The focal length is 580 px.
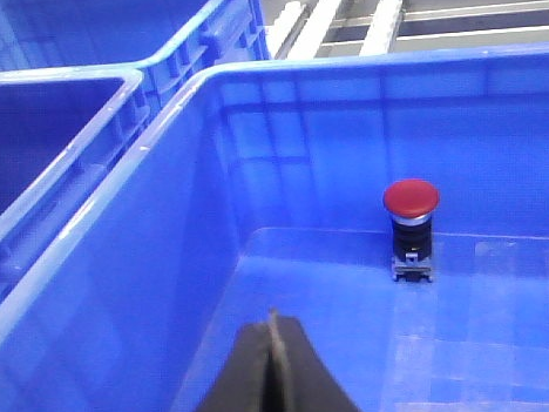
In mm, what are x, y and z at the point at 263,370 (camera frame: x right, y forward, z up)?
(-2, 92, -26)

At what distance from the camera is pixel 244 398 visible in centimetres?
8.4

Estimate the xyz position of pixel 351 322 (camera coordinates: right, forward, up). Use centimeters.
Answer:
(5.8, 43.7, -8.8)

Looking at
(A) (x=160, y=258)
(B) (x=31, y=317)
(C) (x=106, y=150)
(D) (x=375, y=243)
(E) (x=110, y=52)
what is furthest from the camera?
(E) (x=110, y=52)

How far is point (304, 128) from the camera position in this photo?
0.462 metres

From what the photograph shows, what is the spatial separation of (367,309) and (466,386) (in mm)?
91

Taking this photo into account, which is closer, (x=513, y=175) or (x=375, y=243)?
(x=513, y=175)

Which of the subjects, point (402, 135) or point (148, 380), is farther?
point (402, 135)

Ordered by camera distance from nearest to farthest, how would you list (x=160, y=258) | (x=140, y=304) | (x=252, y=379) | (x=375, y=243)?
(x=252, y=379) → (x=140, y=304) → (x=160, y=258) → (x=375, y=243)

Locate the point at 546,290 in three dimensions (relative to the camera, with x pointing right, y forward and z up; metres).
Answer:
(0.197, 0.429, -0.061)

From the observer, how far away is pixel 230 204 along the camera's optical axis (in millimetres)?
496

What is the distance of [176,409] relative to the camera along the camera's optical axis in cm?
39.8

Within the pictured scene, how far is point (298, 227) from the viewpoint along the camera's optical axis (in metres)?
0.529

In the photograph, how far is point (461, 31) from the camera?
3.337ft

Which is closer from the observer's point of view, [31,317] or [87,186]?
[31,317]

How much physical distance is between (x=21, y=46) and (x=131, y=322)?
0.683m

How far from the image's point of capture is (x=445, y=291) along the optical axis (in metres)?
0.444

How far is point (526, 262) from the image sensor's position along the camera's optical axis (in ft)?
1.485

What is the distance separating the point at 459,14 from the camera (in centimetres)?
101.0

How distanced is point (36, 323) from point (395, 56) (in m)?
0.292

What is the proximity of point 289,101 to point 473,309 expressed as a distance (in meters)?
0.207

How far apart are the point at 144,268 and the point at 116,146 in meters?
0.116

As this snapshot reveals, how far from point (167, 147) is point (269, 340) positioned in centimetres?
30.8
